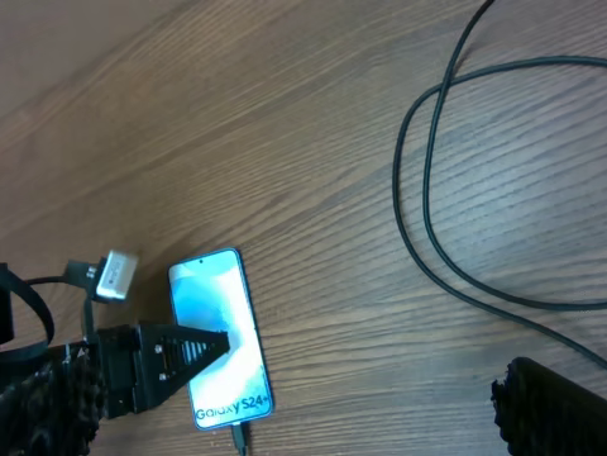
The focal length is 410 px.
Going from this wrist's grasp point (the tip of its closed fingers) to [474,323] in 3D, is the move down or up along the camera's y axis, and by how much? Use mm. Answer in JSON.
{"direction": "down", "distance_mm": 40}

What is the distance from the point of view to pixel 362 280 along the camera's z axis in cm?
35.7

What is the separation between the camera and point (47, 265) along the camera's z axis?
1.713ft

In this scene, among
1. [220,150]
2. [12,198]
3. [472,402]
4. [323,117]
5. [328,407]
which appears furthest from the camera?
[12,198]

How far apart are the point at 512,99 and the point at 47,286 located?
1.824 feet

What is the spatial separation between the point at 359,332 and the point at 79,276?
24.4cm

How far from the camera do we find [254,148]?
16.24 inches

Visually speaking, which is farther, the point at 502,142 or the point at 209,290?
the point at 209,290

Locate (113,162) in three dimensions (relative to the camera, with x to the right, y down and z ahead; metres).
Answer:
(-0.228, -0.078, 0.491)

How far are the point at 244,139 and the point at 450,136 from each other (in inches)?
7.85

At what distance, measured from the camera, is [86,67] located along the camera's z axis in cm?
52.6

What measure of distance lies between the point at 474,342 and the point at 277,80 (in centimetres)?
29.9

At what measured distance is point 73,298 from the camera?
1.628ft

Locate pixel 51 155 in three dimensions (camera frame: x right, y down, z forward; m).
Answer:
(-0.332, -0.096, 0.538)

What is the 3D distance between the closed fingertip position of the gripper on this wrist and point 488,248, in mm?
267

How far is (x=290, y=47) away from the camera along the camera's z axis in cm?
40.6

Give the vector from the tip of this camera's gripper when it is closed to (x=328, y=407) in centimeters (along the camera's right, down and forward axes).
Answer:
(2.1, 12.2, 26.4)

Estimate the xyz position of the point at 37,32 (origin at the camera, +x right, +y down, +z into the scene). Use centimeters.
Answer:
(-30.2, -22.2, 46.3)

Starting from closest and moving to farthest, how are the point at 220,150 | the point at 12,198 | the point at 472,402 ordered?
the point at 472,402
the point at 220,150
the point at 12,198

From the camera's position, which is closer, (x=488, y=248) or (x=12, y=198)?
(x=488, y=248)

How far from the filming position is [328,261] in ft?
1.216

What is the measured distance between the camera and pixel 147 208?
46.3 cm

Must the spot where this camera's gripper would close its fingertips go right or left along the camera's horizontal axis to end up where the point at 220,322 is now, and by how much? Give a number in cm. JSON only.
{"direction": "left", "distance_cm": 8.1}

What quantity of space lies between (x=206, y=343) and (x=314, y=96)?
246mm

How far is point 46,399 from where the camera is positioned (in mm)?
74

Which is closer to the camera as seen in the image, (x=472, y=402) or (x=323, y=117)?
(x=472, y=402)

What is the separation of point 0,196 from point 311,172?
0.472m
